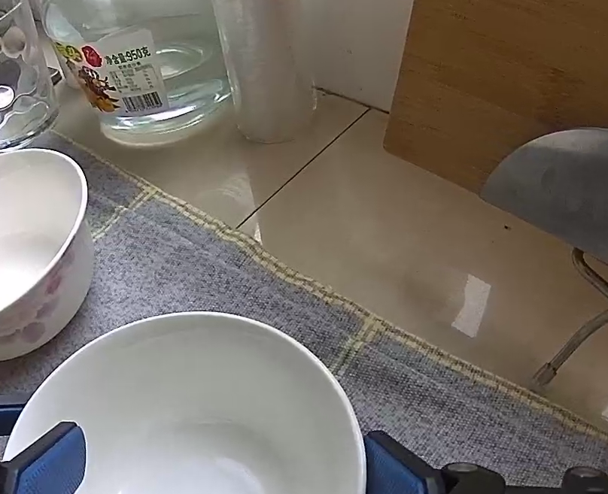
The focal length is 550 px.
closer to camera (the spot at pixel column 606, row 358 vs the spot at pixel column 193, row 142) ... the spot at pixel column 606, row 358
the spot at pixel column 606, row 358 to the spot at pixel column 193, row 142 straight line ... 25.3cm
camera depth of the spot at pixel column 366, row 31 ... 30.6cm
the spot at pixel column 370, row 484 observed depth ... 12.0cm
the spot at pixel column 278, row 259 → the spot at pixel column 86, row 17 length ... 16.9cm
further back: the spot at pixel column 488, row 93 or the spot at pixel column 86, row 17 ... the spot at pixel column 86, row 17
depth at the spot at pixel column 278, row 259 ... 25.6cm
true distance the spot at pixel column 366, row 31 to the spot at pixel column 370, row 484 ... 25.8cm
